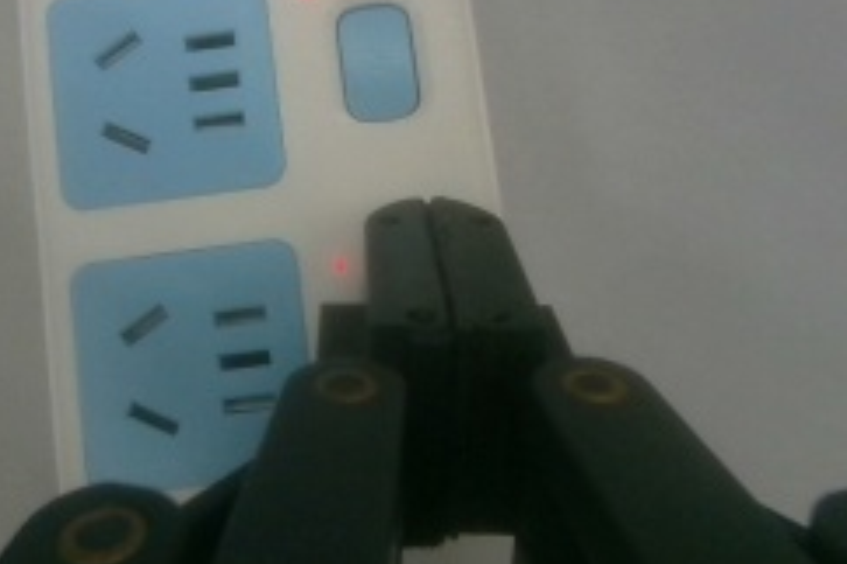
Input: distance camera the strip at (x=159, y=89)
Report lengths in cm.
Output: Around 11.6 centimetres.
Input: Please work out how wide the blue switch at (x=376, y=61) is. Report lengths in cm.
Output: Somewhere near 1.1 centimetres.
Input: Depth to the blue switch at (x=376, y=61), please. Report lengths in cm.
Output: Estimated at 11.6 centimetres.
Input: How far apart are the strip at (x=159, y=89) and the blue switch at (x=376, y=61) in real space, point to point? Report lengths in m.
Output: Roughly 0.033 metres in a straight line.
